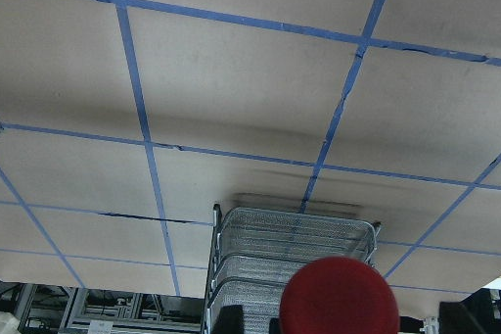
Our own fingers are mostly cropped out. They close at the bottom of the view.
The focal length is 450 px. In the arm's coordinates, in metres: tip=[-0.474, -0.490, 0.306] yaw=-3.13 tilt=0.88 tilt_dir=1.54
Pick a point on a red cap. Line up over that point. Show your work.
Red cap: at (339, 309)
Going straight down, the gripper lands: above the picture
Error right in the picture ≈ 0.003 m
Error up in the picture ≈ -0.030 m
Picture right, in the arm's axes = (cos(yaw), sin(yaw)) = (cos(-3.13), sin(-3.13)) = (-1.000, -0.012)
Picture up, in the arm's axes = (-sin(yaw), cos(yaw)) = (0.012, -1.000)
Move = error right · picture right + error up · picture up = 0.003 · (-1.000, -0.012) + (-0.030) · (0.012, -1.000) = (-0.003, 0.030) m
Target = tip + move = (-0.474, -0.490) + (-0.003, 0.030) = (-0.477, -0.460) m
Length of the move = √((-0.003)² + 0.030²) = 0.030 m
Already lined up (within 0.02 m)? 0.030 ≥ 0.02, so no
